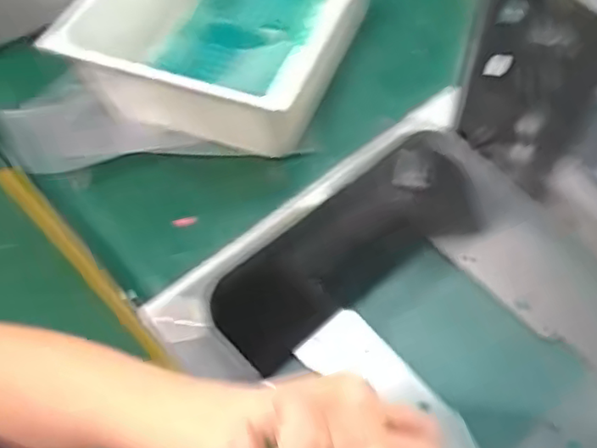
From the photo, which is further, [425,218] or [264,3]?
[264,3]

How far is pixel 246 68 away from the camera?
84.1 cm

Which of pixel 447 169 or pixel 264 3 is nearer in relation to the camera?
pixel 447 169

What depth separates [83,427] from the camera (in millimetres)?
275

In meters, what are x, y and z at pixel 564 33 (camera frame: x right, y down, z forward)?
(0.278, -0.199, 0.602)

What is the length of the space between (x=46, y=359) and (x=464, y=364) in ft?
1.331

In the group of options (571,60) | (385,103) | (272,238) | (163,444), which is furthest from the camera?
(385,103)

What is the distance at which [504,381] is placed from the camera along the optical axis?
0.571 m

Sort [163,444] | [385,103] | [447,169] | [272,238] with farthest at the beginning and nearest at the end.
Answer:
[385,103]
[447,169]
[272,238]
[163,444]

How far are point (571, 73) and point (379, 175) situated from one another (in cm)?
24.0

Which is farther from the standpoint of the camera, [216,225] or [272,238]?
[216,225]

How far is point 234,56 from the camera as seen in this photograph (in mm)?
835

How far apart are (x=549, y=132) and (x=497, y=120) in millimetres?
66

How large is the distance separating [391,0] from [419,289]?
461 mm

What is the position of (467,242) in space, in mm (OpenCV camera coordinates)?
(193, 21, 652)

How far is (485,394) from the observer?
0.577m

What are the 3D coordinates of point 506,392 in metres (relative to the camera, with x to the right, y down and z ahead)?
(0.213, 0.172, 0.573)

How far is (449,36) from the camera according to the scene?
78.6cm

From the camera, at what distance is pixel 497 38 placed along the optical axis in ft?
2.108

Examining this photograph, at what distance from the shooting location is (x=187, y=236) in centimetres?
69.2

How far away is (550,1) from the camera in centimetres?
57.4

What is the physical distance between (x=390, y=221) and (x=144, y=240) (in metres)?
0.282

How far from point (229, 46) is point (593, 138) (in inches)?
19.11
